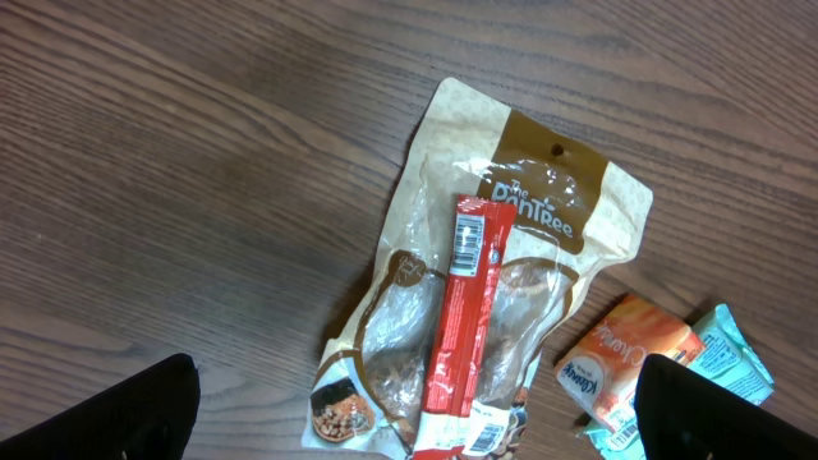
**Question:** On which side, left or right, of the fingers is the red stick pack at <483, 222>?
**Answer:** right

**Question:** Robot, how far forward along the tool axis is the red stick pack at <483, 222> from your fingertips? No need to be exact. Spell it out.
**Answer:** thirteen centimetres

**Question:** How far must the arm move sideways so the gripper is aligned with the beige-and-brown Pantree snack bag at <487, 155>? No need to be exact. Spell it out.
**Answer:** four centimetres to the right

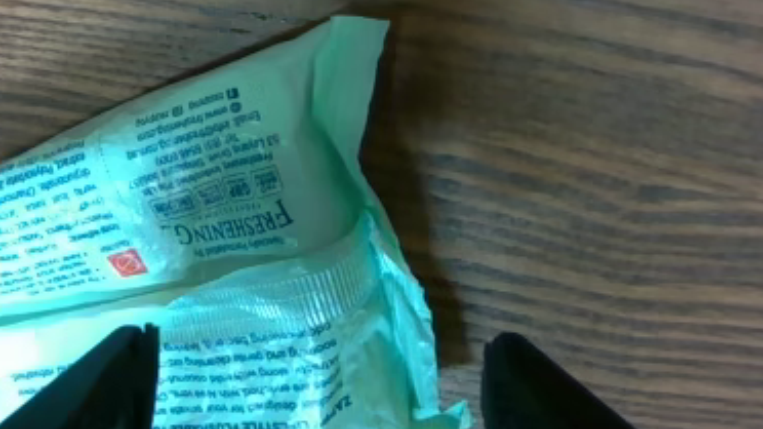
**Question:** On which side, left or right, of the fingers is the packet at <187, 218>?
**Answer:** left

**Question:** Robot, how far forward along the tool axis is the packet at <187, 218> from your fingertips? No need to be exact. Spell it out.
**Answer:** two centimetres

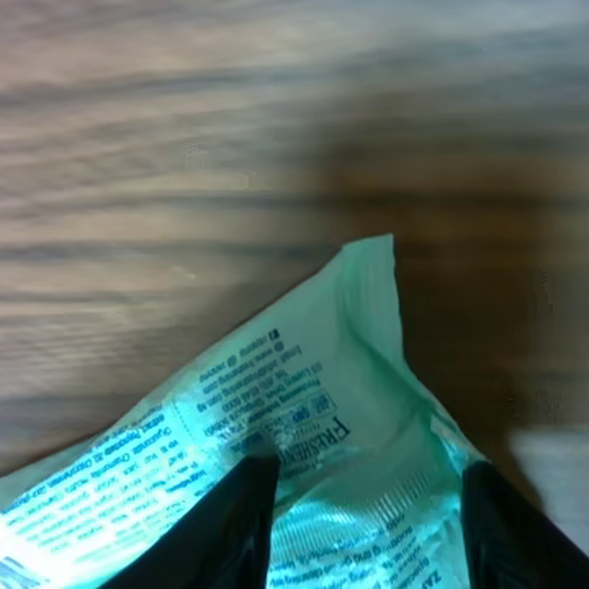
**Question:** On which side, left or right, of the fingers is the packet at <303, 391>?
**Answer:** left

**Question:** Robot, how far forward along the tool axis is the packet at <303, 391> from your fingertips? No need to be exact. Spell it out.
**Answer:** one centimetre

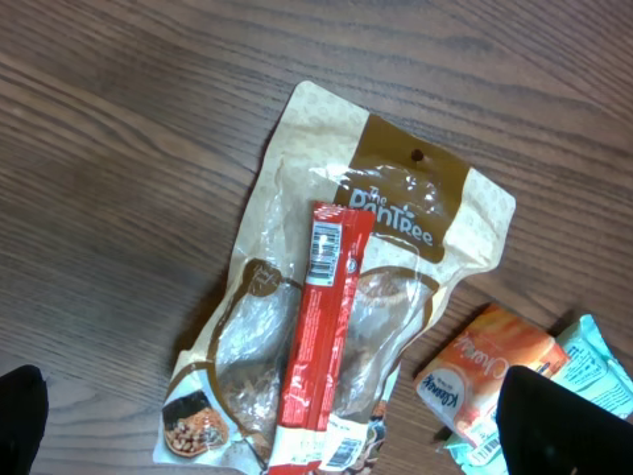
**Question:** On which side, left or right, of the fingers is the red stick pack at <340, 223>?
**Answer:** right

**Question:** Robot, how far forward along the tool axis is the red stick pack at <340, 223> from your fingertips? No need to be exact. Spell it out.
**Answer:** thirteen centimetres

